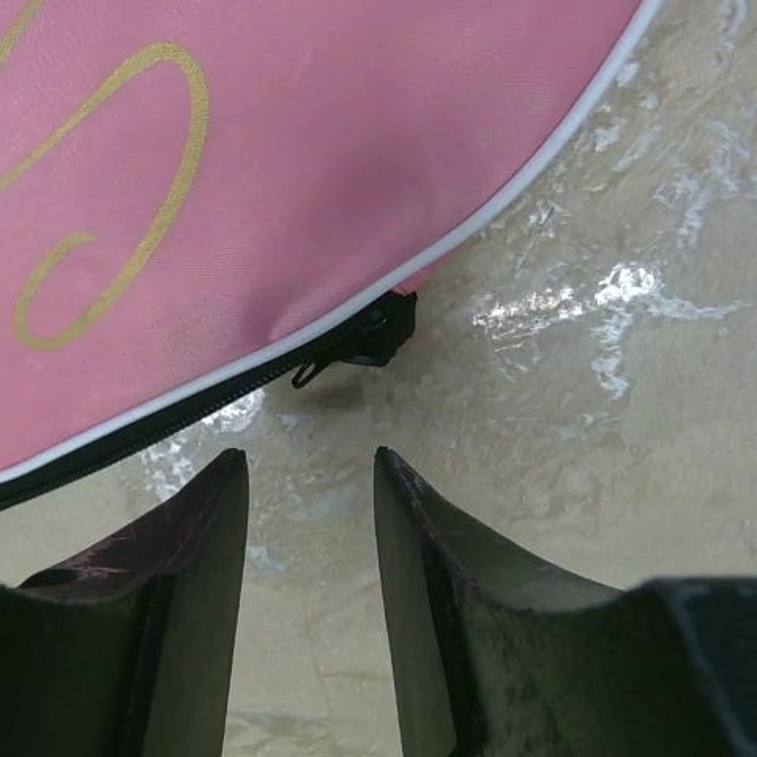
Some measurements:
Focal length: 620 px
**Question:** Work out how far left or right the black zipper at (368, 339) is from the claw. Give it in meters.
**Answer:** I'd say 0.014 m to the right.

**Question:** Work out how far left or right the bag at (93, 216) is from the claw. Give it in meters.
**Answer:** I'd say 0.046 m to the left.

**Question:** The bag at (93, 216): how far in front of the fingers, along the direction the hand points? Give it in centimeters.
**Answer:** Around 3.0 cm to go.

